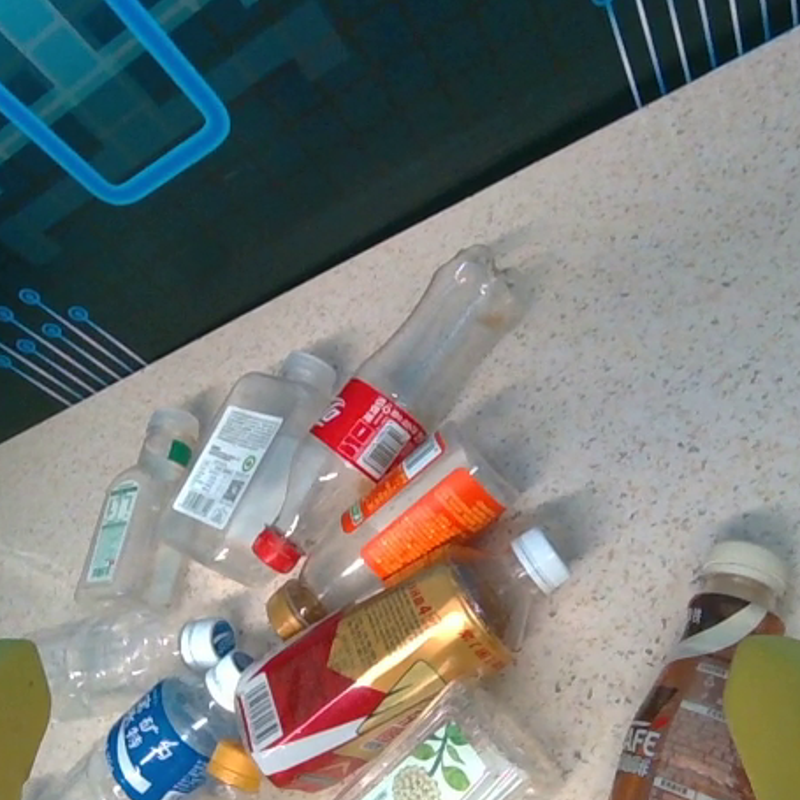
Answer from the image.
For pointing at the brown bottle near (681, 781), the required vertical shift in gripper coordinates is down.
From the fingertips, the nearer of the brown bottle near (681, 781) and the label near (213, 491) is the brown bottle.
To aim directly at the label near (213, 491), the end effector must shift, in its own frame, down.
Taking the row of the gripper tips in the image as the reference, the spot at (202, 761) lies below it.
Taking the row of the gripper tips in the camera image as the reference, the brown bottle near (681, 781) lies below it.
